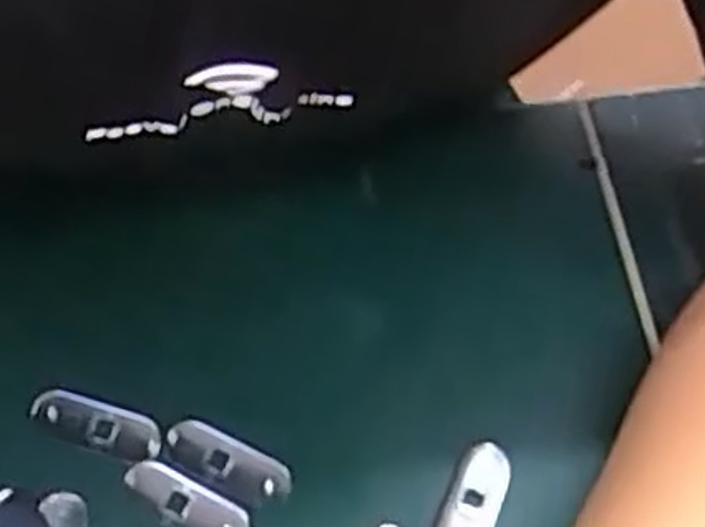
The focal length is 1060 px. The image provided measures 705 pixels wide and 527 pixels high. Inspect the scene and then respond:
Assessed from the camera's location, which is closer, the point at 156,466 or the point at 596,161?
the point at 156,466

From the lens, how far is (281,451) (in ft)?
1.298

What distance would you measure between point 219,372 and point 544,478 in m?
0.130

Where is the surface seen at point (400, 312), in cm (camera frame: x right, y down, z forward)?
(1.9, 2.0, 42.8)

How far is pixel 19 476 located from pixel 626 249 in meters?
0.255

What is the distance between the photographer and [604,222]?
1.457 ft

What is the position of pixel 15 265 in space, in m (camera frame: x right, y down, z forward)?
(-0.142, 0.001, 0.443)

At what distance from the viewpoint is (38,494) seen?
0.386 meters

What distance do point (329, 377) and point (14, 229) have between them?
15.5 cm

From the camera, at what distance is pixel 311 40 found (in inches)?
12.49

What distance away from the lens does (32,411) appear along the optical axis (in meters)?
0.402

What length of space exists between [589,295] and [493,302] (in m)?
0.039

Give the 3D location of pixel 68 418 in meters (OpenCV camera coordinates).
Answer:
(-0.109, 0.060, 0.402)

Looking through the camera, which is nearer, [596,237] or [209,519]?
[209,519]

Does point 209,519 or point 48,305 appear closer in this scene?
point 209,519

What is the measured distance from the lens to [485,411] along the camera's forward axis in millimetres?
407

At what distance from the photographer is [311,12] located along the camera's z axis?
0.302 m

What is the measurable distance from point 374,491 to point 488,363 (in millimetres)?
70

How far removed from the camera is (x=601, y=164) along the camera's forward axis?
454 millimetres

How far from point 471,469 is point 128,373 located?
0.462ft

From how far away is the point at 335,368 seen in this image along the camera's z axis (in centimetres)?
41.3
